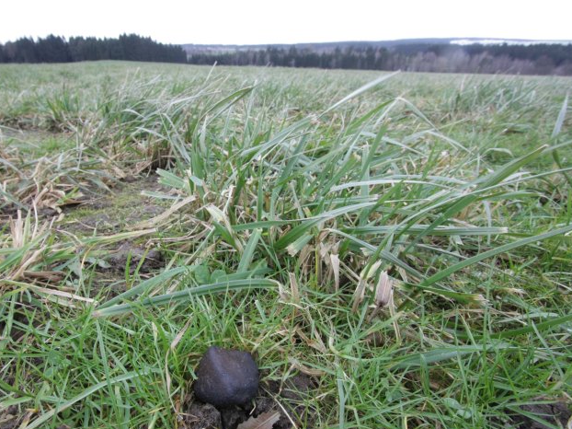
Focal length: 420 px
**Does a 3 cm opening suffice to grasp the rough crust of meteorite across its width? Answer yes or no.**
No

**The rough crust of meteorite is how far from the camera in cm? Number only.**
26.2

